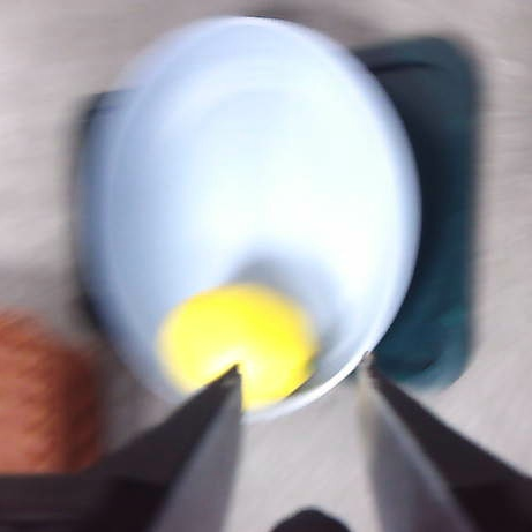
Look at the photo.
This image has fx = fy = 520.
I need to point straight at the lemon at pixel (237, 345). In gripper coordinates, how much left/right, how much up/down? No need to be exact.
Left by 3 centimeters, then down by 4 centimeters
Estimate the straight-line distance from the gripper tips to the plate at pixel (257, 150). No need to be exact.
18 centimeters
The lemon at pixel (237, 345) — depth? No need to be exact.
23 centimeters
